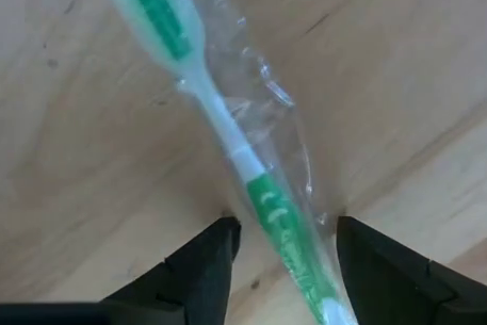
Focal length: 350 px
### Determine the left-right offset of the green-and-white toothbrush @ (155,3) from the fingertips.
3.0 centimetres to the left

